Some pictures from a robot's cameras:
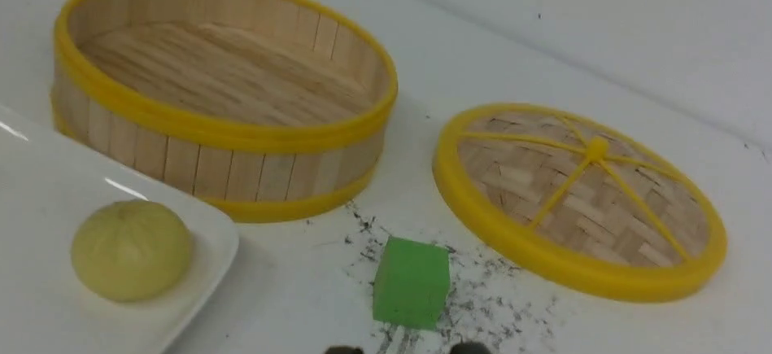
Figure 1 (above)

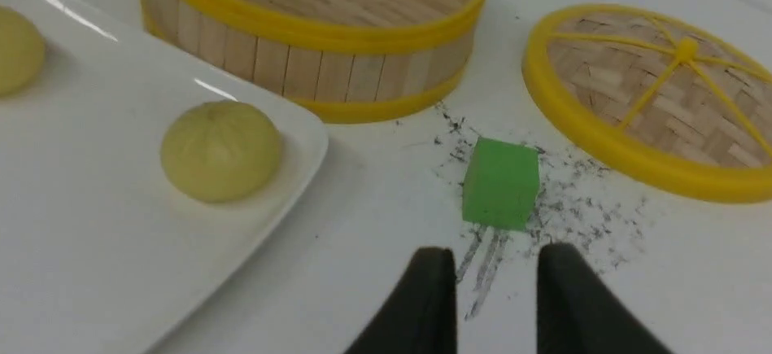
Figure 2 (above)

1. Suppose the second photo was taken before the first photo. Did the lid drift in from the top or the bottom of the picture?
The top
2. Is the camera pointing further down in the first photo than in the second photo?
No
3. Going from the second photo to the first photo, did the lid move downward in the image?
Yes
